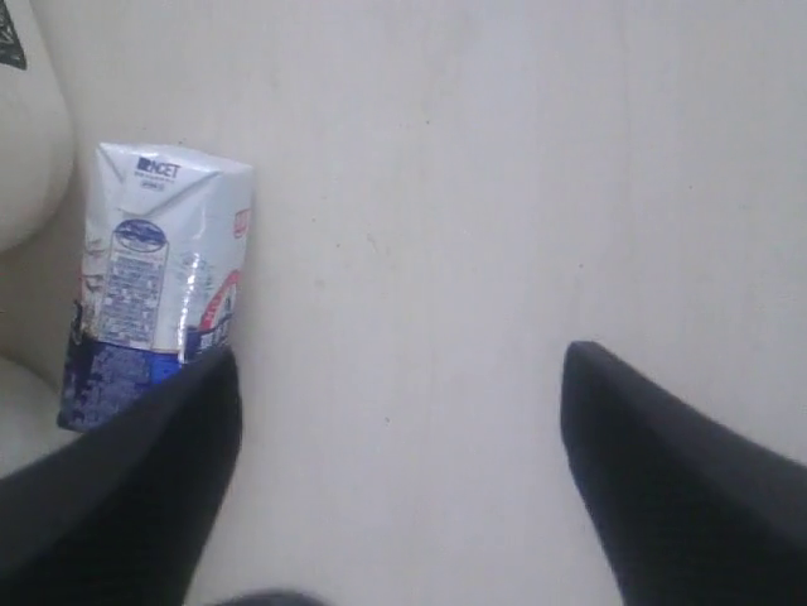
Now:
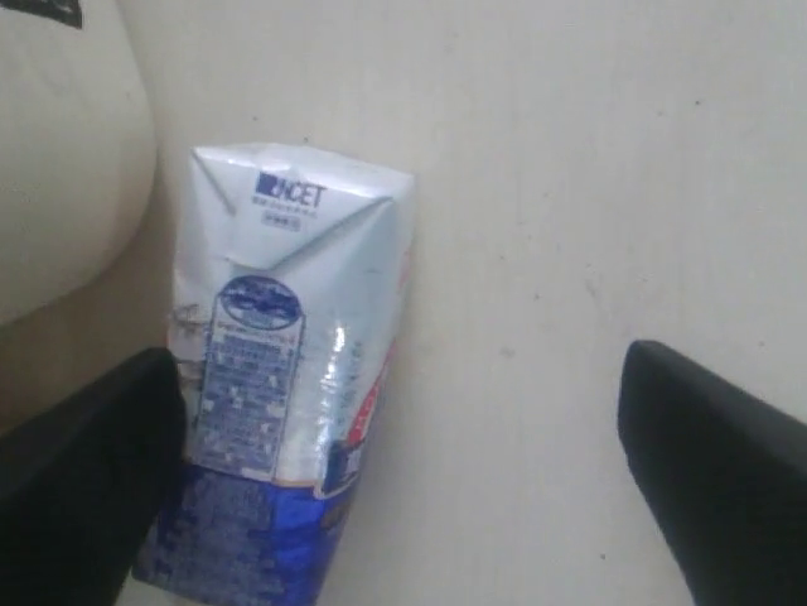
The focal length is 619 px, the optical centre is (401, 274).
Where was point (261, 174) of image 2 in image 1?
[140, 158]
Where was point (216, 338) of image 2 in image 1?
[112, 259]
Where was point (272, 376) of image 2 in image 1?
[149, 281]
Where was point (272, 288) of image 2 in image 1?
[148, 226]
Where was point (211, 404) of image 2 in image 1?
[110, 300]
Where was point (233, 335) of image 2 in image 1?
[124, 256]
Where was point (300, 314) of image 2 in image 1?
[166, 242]
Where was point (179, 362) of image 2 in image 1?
[89, 277]
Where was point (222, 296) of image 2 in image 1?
[116, 232]
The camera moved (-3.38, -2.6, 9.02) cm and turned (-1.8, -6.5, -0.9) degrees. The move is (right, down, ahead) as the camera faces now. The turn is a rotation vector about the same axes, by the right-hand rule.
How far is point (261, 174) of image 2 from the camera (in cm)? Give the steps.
Match in image 1: (140, 158)
Lens distortion: small
Without the rotation = (140, 158) rotated by (1.8, 6.5, 0.9) degrees = (220, 139)
Shift in x = 220 - 261 = -41 px
Pixels from centre = 220 - 401 = -181 px
Depth = (focal length × move right - pixels from centre × move ahead) / shift = (619 × (-3.38) - (-181) × 9.02) / (-41) = (-2092.22 - (-1632.62)) / (-41) = -459.6 / (-41) = 11.2 cm
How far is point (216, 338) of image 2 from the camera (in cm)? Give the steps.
Match in image 1: (112, 259)
Lens distortion: small
Without the rotation = (112, 259) rotated by (1.8, 6.5, 0.9) degrees = (194, 237)
Shift in y = 237 - 338 = -101 px
Pixels from centre = 237 - 274 = -37 px
Depth = (focal length × move down - pixels from centre × move ahead) / shift = (619 × (-2.6) - (-37) × 9.02) / (-101) = (-1609.4 - (-333.74)) / (-101) = -1275.66 / (-101) = 12.6 cm
